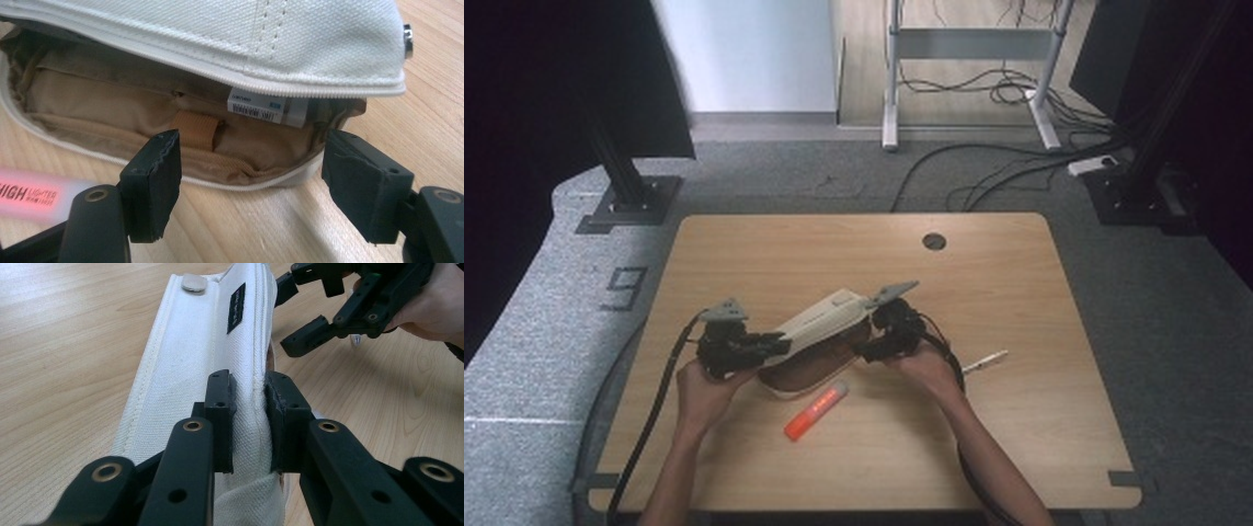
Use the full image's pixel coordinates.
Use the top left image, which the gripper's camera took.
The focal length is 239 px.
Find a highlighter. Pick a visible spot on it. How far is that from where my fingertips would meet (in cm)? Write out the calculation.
Where the fingertips would meet: pixel (250, 145), depth ~ 11.2 cm
Highlighter: pixel (26, 197), depth ~ 12.6 cm
Ahead = object depth - fingertip depth = 12.6 - 11.2 = 1.4 cm
Right of the fingertips ~ -11.8 cm
Down from the fingertips ~ 2.9 cm
Total distance = sqrt(ahead**2 + right**2 + down**2) = sqrt(1.4**2 + (-11.8)**2 + 2.9**2) = 12.2 cm
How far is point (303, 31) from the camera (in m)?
0.072
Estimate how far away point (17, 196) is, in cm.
12.7
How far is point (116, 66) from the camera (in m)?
0.162
